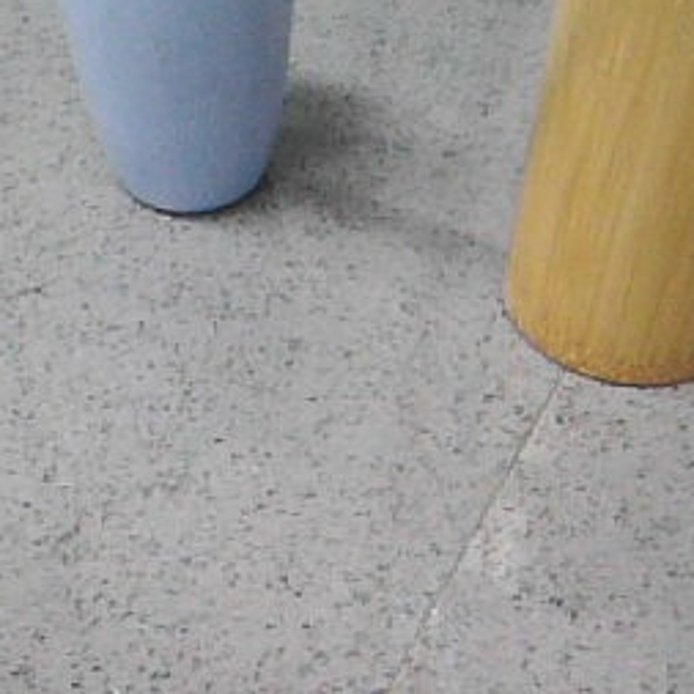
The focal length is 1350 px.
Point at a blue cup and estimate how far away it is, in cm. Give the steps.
Pixel: (176, 17)
Edges: (69, 37), (286, 37)
Span in pixels = 286 - 69 = 217 px
Physical span ≈ 6.6 cm
Depth = focal length × physical span / span in pixels = 1350 × 6.6 / 217 = 41.1 cm
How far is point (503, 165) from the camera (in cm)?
48.3
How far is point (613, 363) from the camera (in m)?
0.409
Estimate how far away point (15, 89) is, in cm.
50.6
